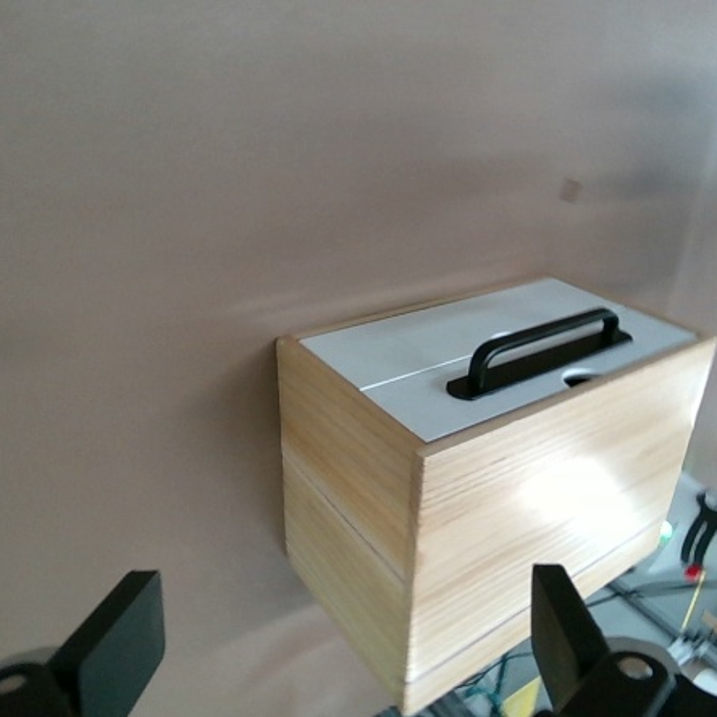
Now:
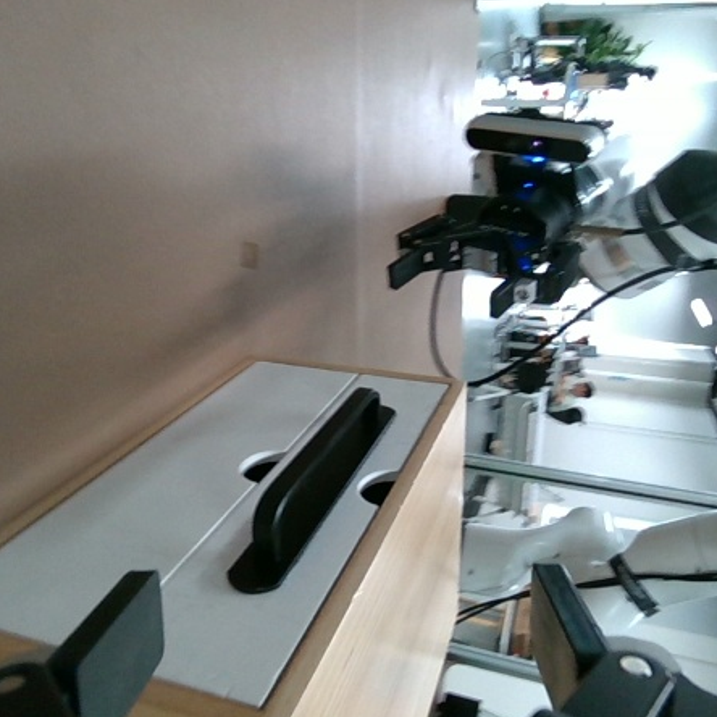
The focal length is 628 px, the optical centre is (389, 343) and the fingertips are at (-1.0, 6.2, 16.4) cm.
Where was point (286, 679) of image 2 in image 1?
[447, 438]
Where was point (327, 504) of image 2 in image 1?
[533, 373]
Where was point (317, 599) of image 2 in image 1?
[490, 414]
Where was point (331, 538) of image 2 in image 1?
[524, 391]
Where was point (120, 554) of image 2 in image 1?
[396, 354]
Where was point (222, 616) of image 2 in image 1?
[432, 400]
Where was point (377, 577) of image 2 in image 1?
[543, 425]
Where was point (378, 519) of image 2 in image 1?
[563, 393]
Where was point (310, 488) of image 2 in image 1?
[529, 361]
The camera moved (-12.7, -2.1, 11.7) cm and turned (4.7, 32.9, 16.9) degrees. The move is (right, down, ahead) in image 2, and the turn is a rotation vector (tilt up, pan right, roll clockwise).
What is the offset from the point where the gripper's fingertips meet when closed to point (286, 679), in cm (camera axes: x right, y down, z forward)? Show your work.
Same point in image 1: (447, 438)
Lens distortion: small
Corrected for the turn = (447, 438) rotated by (-4.7, -32.9, -16.9) degrees = (104, 540)
Parallax in x = 104 - 286 = -182 px
Pixels from centre = 104 - 389 = -285 px
Depth = (focal length * move right - pixels from centre * move ahead) / parallax = (628 * (-12.7) - (-285) * 11.7) / (-182) = (-7975.6 - (-3334.5)) / (-182) = -4641.1 / (-182) = 25.5 cm
Right of the camera: about -4.2 cm
Down from the camera: about 13.8 cm
Offset = (right, down, depth) - fingertips = (-4.2, 13.8, 25.5) - (-1.0, 6.2, 16.4) = (-3.2, 7.6, 9.1) cm
Between the fingers? no
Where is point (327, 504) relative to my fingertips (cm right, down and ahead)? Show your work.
Same point in image 1: (533, 373)
Lens distortion: small
Corrected for the turn = (533, 373) rotated by (-4.7, -32.9, -16.9) degrees = (177, 438)
Parallax in x = 177 - 327 = -150 px
Pixels from centre = 177 - 389 = -212 px
Depth = (focal length * move right - pixels from centre * move ahead) / parallax = (628 * (-12.7) - (-212) * 11.7) / (-150) = (-7975.6 - (-2480.4)) / (-150) = -5495.2 / (-150) = 36.6 cm
Right of the camera = (x - centre x) * depth / focal length = (327 - 389) * 36.6 / 628 = -3.6 cm
Down from the camera = (y - centre y) * depth / focal length = (504 - 343) * 36.6 / 628 = 9.4 cm
Offset = (right, down, depth) - fingertips = (-3.6, 9.4, 36.6) - (-1.0, 6.2, 16.4) = (-2.6, 3.2, 20.2) cm
Between the fingers? no
